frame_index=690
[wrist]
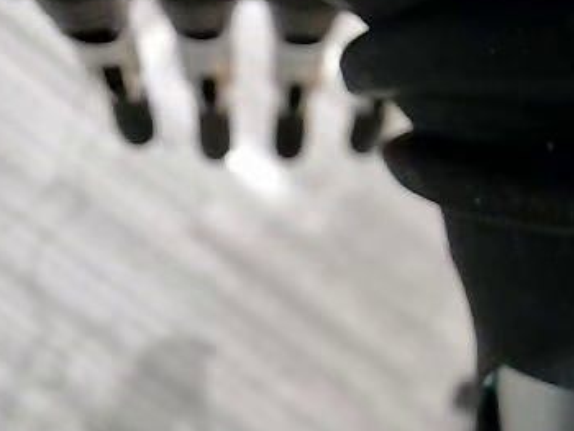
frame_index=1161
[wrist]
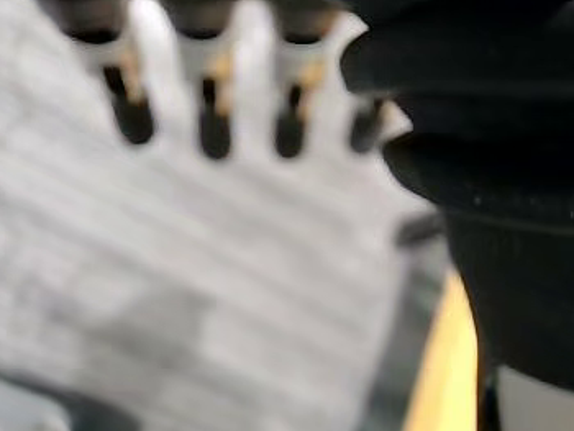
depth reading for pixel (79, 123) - 59 centimetres.
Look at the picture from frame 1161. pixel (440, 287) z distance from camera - 78 centimetres.
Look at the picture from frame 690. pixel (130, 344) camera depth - 57 centimetres.
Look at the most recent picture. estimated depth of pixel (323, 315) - 67 centimetres.
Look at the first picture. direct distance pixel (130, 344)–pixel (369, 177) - 47 centimetres.
